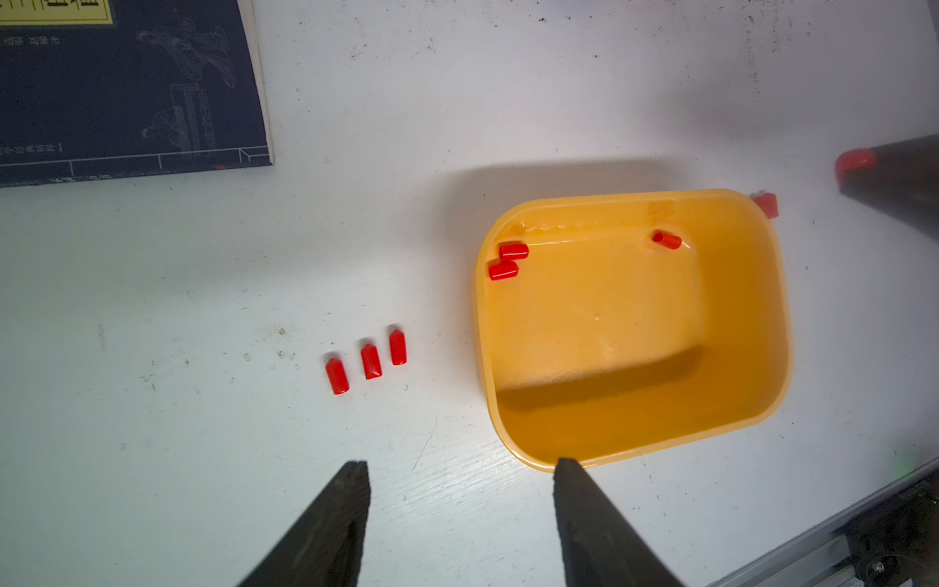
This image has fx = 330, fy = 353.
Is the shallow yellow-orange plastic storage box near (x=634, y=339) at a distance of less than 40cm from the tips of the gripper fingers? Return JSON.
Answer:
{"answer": true}
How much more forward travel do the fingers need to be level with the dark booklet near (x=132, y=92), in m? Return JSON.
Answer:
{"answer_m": 0.183}
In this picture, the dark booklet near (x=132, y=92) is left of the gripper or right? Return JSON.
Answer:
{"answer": "left"}
